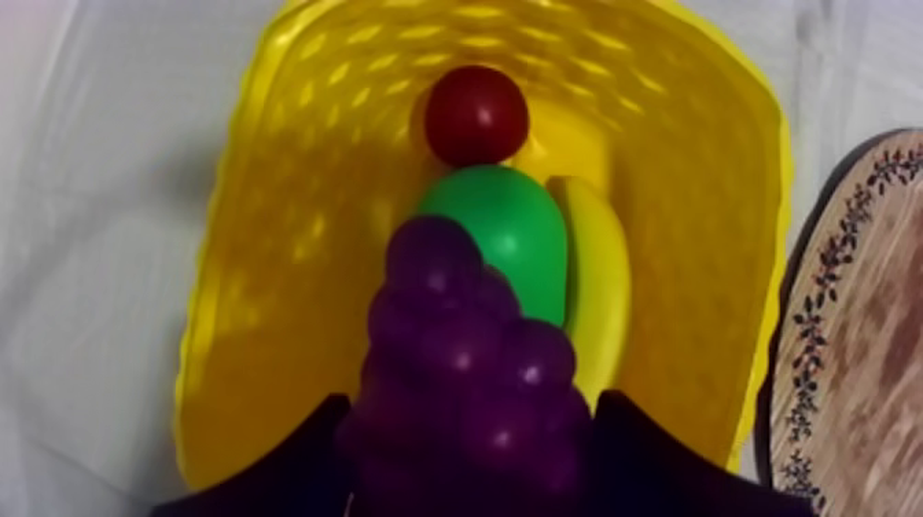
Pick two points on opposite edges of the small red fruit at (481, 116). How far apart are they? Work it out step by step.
Real size ≈ 4.9 cm
Edges: (425, 116), (528, 116)
Size in pixels = 528 - 425 = 103 px
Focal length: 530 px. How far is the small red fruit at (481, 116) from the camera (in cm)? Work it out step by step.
Depth = focal length · real size / size in pixels = 530 · 4.9 / 103 = 25.2 cm
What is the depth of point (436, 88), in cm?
24.5
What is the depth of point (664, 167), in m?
0.22
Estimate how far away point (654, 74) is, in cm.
20.8
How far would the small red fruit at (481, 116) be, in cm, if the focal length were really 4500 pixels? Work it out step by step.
Depth = focal length · real size / size in pixels = 4500 · 4.9 / 103 = 214.1 cm
